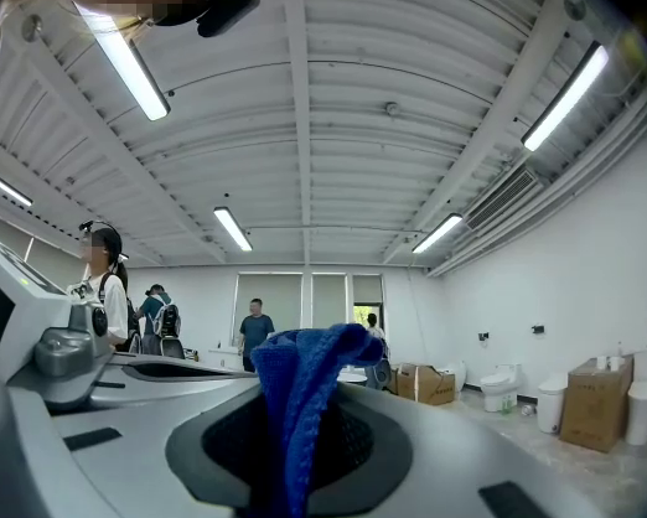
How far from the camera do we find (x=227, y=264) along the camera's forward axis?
12.937 ft

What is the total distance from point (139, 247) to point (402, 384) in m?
5.939

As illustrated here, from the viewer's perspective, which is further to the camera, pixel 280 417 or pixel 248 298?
pixel 248 298

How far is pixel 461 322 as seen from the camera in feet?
11.017

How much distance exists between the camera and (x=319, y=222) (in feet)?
9.986

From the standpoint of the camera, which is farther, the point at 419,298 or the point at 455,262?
the point at 419,298

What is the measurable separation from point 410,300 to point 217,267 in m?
4.515

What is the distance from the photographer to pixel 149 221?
8.008 feet

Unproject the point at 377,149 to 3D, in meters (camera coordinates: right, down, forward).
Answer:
(0.573, -1.135, 1.855)

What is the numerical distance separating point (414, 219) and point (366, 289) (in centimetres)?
196.5

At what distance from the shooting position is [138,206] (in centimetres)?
207.0

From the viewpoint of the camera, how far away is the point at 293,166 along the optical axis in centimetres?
202.9

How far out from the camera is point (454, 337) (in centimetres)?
347.1

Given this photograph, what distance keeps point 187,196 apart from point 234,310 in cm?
252.4

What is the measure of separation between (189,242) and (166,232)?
1.651ft

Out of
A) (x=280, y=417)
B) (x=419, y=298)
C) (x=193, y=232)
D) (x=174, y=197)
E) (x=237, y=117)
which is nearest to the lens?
(x=280, y=417)

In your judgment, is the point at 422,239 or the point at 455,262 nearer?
the point at 422,239

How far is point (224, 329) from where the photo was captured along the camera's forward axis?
3457mm

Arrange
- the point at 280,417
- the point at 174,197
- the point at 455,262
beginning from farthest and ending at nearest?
1. the point at 455,262
2. the point at 174,197
3. the point at 280,417

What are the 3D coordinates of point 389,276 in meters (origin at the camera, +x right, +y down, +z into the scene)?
(1.522, 0.388, 4.265)

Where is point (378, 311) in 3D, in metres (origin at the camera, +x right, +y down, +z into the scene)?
(1.260, 1.156, 4.107)

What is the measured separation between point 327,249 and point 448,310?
299.6cm

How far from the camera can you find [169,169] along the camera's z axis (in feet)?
5.608
